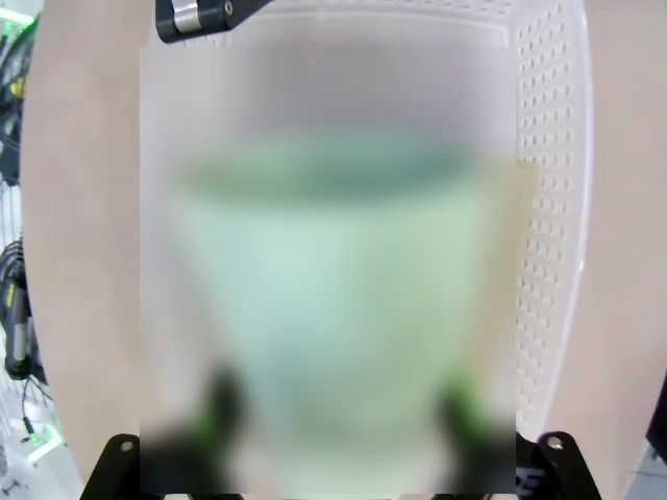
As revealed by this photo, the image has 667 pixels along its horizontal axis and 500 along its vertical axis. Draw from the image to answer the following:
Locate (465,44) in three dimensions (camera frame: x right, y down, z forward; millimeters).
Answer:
(83, -143, 211)

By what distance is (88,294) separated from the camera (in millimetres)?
268

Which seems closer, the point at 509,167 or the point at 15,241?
the point at 509,167

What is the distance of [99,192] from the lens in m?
0.252

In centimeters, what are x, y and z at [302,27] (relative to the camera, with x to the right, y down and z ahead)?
(-2.4, -15.7, 21.9)

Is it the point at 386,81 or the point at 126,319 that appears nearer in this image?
the point at 386,81

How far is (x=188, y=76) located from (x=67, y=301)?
217 mm

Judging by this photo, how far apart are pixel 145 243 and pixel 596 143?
0.334 meters

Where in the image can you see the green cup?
(334,282)

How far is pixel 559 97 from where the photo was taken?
160 millimetres

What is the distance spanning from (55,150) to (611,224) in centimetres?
44.4

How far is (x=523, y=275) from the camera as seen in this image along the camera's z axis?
22.3cm

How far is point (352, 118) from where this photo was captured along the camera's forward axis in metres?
0.227

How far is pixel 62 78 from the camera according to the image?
0.239 metres

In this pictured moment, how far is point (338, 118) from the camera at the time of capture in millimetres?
228

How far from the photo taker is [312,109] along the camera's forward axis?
22.9 cm

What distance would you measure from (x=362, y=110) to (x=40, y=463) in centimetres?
66.0

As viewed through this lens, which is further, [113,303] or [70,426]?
[70,426]
